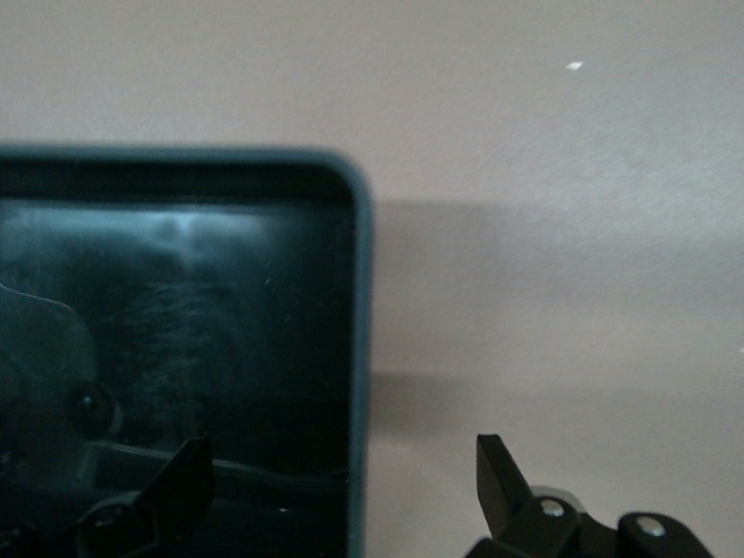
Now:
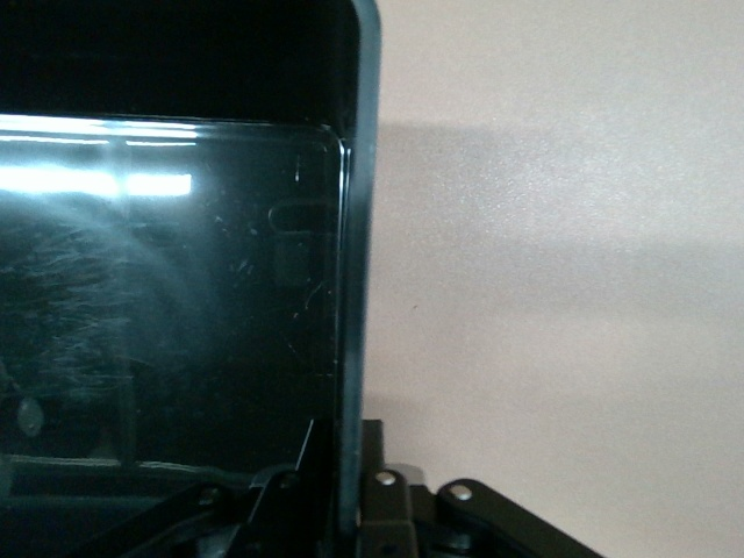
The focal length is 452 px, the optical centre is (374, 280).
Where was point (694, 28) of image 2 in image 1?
[657, 116]
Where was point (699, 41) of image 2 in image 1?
[662, 127]
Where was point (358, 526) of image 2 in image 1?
on the gripper
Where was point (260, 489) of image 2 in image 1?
on the gripper
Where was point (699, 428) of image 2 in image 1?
[672, 475]
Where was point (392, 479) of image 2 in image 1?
on the gripper
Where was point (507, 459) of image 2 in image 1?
hidden
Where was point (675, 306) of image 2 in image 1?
[646, 362]
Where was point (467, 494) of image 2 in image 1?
on the gripper
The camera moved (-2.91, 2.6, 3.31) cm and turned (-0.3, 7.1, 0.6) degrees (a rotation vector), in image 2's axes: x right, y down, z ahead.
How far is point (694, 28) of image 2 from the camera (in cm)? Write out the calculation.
Match in image 1: (657, 116)
Lens distortion: small
With the camera's turn undone = (657, 116) rotated by (0.3, -7.1, -0.6) degrees = (583, 122)
Parallax in x = 583 − 694 = -111 px
Pixels from centre = 583 − 374 = 209 px
Depth = (focal length × move right − pixels from centre × move ahead) / parallax = (452 × (-2.91) − 209 × 3.31) / (-111) = (-1315.32 − 691.79) / (-111) = -2007.11 / (-111) = 18.1 cm
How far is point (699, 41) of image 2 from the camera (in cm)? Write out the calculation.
Match in image 1: (662, 127)
Lens distortion: small
With the camera's turn undone = (662, 127) rotated by (0.3, -7.1, -0.6) degrees = (588, 132)
Parallax in x = 588 − 699 = -111 px
Pixels from centre = 588 − 374 = 214 px
Depth = (focal length × move right − pixels from centre × move ahead) / parallax = (452 × (-2.91) − 214 × 3.31) / (-111) = (-1315.32 − 708.34) / (-111) = -2023.66 / (-111) = 18.2 cm
